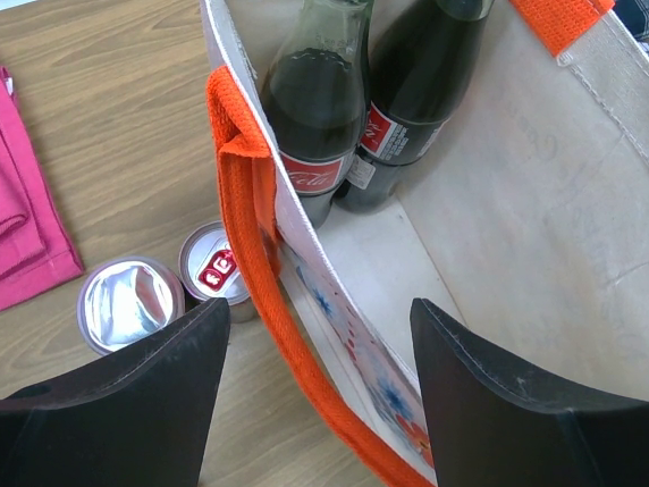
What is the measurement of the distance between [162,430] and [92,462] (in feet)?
0.088

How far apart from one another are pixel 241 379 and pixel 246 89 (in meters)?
0.279

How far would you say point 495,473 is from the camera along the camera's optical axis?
7.1 cm

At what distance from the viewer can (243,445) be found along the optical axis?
362mm

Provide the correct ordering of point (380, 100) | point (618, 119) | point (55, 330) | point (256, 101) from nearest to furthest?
1. point (256, 101)
2. point (618, 119)
3. point (380, 100)
4. point (55, 330)

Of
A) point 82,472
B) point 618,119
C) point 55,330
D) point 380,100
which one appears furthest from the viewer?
point 55,330

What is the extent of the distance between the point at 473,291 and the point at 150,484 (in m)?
0.324

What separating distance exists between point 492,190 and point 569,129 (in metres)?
0.080

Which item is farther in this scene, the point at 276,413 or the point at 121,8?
the point at 121,8

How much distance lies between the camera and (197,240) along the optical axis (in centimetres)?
26.7

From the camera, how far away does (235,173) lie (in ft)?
0.542

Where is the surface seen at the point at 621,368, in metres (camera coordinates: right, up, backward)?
(0.172, -0.072, -0.248)

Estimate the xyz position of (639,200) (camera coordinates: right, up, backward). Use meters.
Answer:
(0.153, 0.021, -0.210)

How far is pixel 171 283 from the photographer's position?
0.809 ft

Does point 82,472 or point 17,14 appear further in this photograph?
point 17,14

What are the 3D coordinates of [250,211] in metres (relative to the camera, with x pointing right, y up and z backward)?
(-0.029, 0.012, -0.177)

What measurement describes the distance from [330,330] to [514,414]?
32.2cm

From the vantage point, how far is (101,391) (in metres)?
0.075

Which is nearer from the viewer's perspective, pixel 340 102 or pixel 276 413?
pixel 340 102

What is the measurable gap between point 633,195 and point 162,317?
0.808 ft

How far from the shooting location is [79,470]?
0.214 feet

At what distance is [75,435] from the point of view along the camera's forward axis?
6.4 centimetres

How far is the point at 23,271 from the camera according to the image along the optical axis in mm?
360
